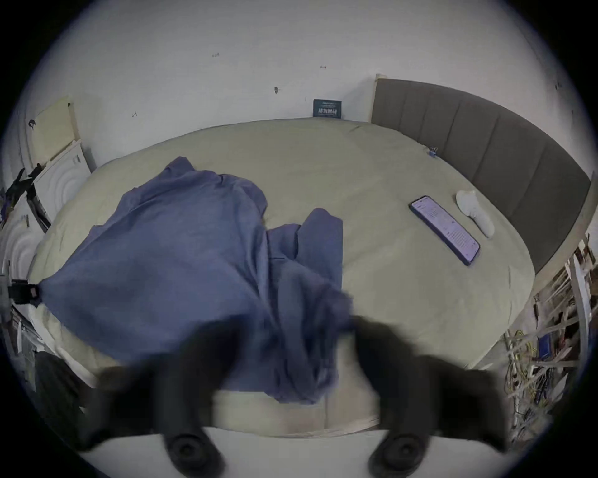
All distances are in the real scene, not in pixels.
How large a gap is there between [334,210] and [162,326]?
1.016ft

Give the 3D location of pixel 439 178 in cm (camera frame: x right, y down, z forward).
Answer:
(38.2, -16.8, 36.5)

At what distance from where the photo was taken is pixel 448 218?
0.876 ft

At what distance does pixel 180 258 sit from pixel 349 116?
1181mm

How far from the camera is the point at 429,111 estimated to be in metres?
0.423

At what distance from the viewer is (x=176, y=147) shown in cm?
59.6

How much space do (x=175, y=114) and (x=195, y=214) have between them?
1056 millimetres

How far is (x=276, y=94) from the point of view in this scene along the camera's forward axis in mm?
796

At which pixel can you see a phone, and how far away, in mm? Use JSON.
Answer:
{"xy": [443, 226], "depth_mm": 255}

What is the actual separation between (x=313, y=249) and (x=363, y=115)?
1123mm

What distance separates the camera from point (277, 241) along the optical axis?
25.5cm

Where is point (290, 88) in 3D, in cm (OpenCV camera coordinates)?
(-5.2, -87.4, 78.1)

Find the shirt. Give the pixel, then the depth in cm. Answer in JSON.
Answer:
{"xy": [168, 252], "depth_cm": 24.4}

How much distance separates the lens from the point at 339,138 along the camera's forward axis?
53.8 centimetres

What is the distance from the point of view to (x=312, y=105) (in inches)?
34.39

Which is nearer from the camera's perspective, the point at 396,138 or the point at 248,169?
the point at 248,169

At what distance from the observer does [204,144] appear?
1.830 feet

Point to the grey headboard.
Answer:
(485, 138)

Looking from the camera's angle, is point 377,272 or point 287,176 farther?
point 287,176

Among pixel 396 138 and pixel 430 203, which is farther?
pixel 396 138
